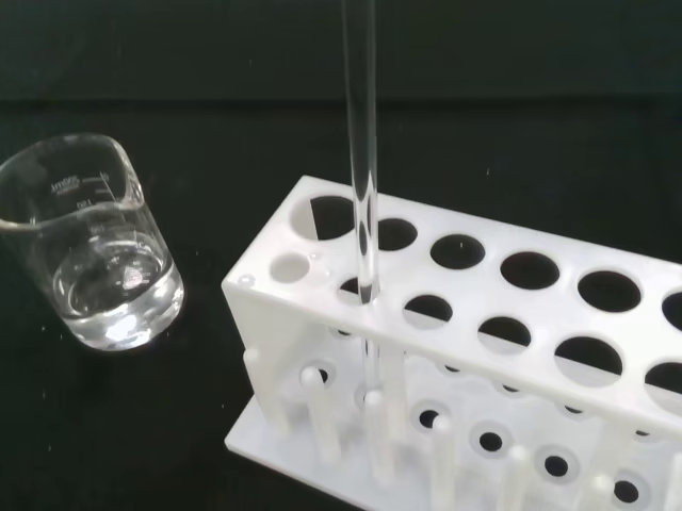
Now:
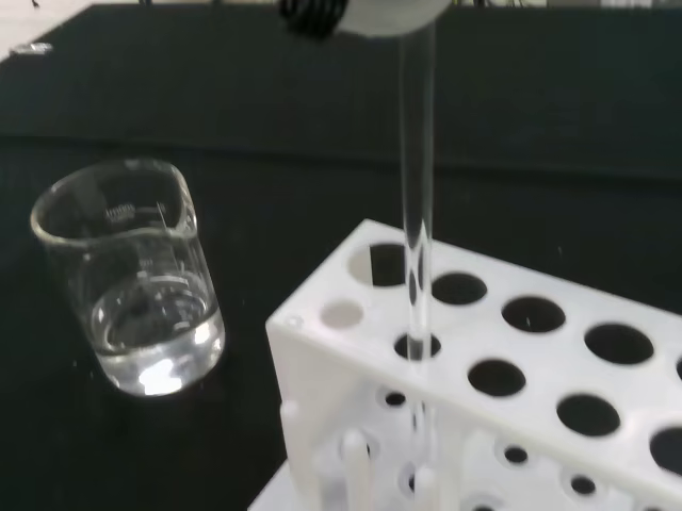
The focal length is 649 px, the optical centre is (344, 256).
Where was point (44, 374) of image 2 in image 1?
[14, 340]
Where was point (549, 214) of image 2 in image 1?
[473, 137]
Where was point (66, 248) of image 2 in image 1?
[20, 231]
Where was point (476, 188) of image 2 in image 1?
[405, 116]
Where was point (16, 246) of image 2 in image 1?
out of view
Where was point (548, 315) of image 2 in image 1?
[470, 250]
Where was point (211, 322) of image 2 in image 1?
[168, 275]
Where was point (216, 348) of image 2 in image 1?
[178, 298]
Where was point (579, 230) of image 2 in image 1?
[501, 150]
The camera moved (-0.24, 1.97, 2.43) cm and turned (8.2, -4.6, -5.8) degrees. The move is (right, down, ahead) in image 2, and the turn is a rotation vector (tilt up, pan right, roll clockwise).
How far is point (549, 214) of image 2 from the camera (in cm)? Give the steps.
Match in image 1: (473, 137)
Lens distortion: small
Corrected for the turn = (473, 137) rotated by (-8.2, 4.6, 5.8) degrees = (533, 246)
Shift in y = 246 - 214 = 32 px
Pixels from centre = 246 - 256 = -10 px
Depth = (focal length × move down - pixels from centre × move ahead) / shift = (649 × 1.97 - (-10) × 2.43) / 32 = (1278.53 - (-24.3)) / 32 = 1302.83 / 32 = 40.7 cm
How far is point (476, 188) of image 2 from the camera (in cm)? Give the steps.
Match in image 1: (405, 116)
Lens distortion: small
Corrected for the turn = (405, 116) rotated by (-8.2, 4.6, 5.8) degrees = (465, 219)
Shift in y = 219 - 188 = 31 px
Pixels from centre = 219 - 256 = -37 px
Depth = (focal length × move down - pixels from centre × move ahead) / shift = (649 × 1.97 - (-37) × 2.43) / 31 = (1278.53 - (-89.91)) / 31 = 1368.44 / 31 = 44.1 cm
